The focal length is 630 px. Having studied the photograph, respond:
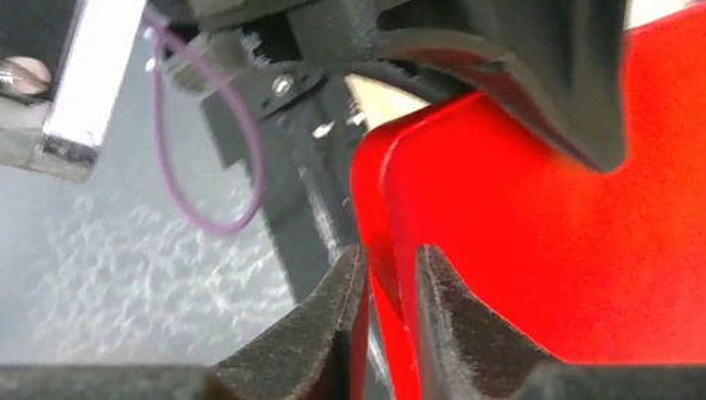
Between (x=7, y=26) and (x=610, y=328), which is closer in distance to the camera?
(x=7, y=26)

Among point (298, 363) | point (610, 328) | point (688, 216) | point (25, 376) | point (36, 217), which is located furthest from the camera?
point (36, 217)

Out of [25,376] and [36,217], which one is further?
[36,217]

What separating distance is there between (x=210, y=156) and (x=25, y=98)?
44.8 centimetres

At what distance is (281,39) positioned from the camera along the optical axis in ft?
0.46

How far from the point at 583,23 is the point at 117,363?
0.53 m

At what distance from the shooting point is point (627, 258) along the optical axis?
0.725ft

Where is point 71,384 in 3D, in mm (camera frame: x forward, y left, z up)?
(36, 16, -10)

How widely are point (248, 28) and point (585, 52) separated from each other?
0.09m

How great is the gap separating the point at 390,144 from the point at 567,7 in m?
0.06

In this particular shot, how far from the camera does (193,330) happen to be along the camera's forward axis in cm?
53.7

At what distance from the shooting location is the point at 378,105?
47.5 centimetres

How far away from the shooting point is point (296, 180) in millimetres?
500

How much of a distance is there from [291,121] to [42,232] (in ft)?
0.97

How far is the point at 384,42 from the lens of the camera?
11.5cm

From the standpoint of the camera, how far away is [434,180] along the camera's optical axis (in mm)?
168

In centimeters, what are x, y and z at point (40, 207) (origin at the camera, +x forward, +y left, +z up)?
(63.2, 30.4, -0.7)

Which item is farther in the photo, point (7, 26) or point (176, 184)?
point (176, 184)

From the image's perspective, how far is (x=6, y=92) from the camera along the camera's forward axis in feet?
0.31

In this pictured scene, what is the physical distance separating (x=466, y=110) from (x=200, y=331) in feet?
1.37

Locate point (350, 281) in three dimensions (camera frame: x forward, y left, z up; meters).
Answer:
(0.119, 0.000, -0.015)

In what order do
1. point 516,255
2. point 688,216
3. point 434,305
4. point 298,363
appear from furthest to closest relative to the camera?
point 688,216
point 516,255
point 434,305
point 298,363

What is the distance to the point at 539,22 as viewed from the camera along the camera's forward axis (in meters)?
0.15
